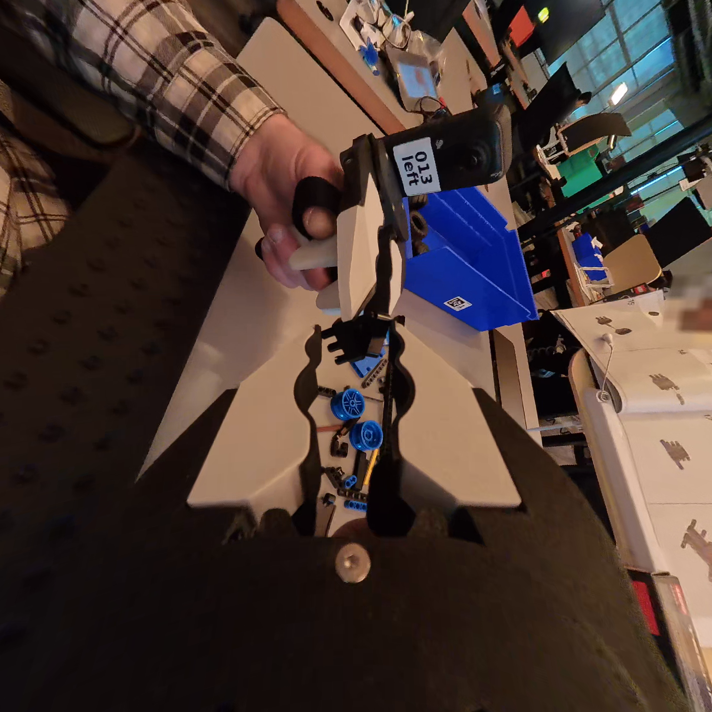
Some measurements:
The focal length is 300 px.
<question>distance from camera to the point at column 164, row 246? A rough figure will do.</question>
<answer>23 centimeters.</answer>
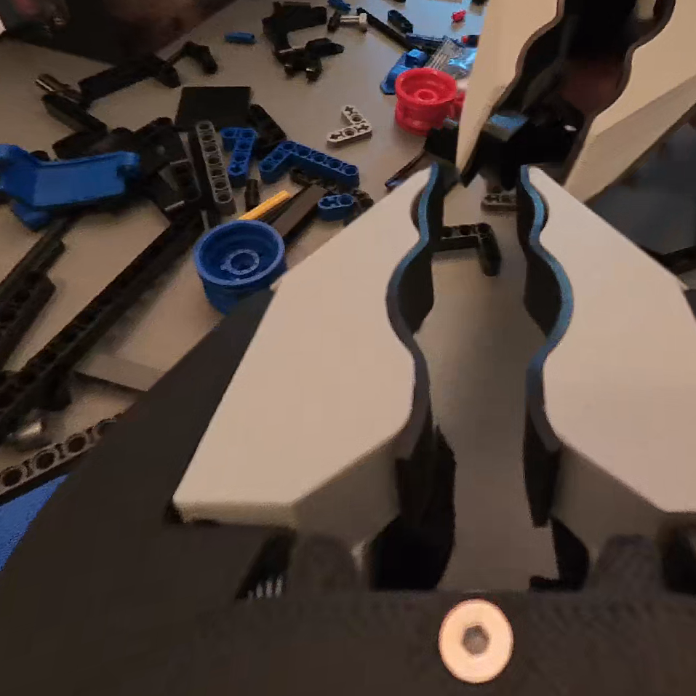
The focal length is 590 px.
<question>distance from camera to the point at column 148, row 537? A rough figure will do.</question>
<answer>7 centimeters.</answer>
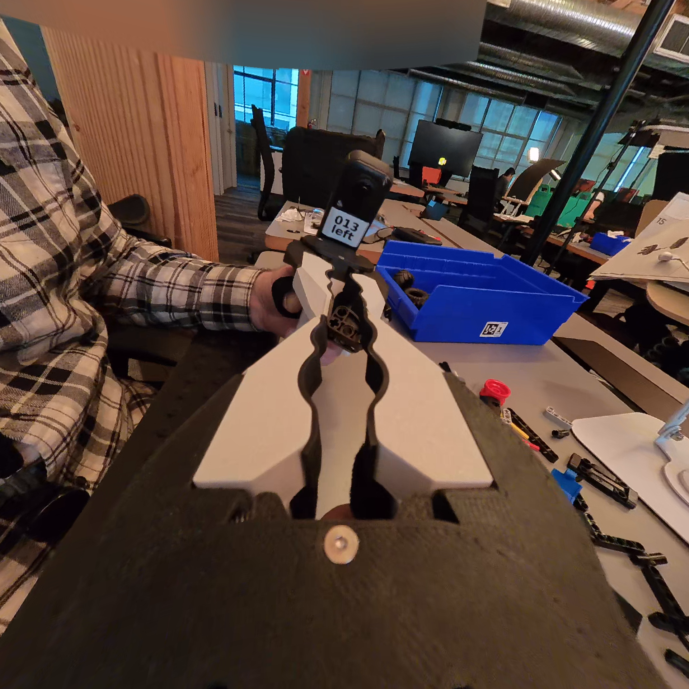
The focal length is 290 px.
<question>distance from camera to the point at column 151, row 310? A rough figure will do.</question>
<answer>34 centimeters.</answer>
